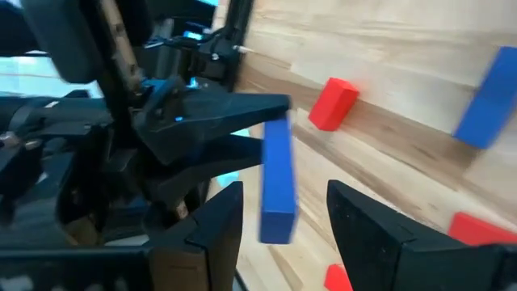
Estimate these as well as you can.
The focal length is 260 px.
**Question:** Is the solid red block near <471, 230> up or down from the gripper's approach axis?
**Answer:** down

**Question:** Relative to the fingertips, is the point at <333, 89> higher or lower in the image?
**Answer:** higher

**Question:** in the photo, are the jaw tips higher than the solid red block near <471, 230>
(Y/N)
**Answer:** Y

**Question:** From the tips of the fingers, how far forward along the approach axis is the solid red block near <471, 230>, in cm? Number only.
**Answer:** 7.5

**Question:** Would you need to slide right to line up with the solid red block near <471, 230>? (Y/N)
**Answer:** Y

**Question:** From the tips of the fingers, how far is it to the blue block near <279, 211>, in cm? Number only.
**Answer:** 1.0

